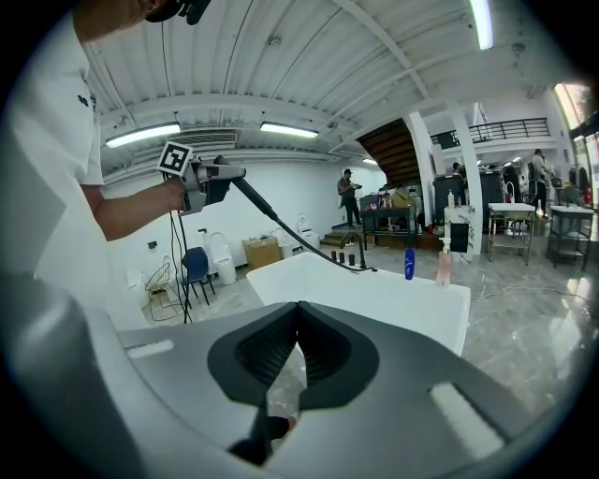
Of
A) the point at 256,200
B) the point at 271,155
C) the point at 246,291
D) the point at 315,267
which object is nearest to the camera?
the point at 256,200

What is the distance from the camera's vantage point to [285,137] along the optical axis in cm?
299.8

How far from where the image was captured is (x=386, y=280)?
0.796 meters

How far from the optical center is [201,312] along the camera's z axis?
5.140ft

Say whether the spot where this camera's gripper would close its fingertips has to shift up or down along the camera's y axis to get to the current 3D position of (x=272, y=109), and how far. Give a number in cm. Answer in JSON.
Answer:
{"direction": "up", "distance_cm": 195.7}

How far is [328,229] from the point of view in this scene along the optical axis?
14.411 ft

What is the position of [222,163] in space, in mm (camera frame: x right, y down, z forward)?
(-180, -165, 285)

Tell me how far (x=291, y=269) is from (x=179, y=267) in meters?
2.678

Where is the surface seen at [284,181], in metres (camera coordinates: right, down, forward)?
(-0.415, -1.375, 3.594)

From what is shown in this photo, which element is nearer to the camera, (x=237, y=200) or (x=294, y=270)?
(x=294, y=270)

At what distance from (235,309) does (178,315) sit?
88.5cm

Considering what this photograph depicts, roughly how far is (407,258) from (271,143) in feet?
12.125

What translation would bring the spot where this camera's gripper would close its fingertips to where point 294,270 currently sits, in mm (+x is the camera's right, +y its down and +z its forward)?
(-50, 334, 1349)

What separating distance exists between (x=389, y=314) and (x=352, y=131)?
11.729ft

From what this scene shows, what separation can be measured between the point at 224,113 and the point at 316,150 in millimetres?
2818

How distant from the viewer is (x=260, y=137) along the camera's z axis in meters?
2.763

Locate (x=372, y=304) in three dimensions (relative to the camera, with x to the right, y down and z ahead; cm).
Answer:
(49.0, 47.3, 82.9)

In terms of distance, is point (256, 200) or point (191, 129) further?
point (191, 129)

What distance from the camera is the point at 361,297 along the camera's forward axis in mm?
909

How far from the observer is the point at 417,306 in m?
0.576

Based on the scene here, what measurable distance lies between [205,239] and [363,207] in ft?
12.099

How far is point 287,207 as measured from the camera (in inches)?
144.74

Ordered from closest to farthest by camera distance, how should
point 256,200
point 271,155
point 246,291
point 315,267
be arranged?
point 256,200 → point 315,267 → point 246,291 → point 271,155

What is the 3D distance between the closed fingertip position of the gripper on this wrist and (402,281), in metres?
0.894

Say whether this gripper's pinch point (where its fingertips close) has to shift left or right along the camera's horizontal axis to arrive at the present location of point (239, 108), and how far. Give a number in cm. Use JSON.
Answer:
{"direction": "left", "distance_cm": 85.4}

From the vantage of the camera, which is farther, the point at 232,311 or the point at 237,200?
the point at 237,200

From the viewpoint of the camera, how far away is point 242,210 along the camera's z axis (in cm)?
311.1
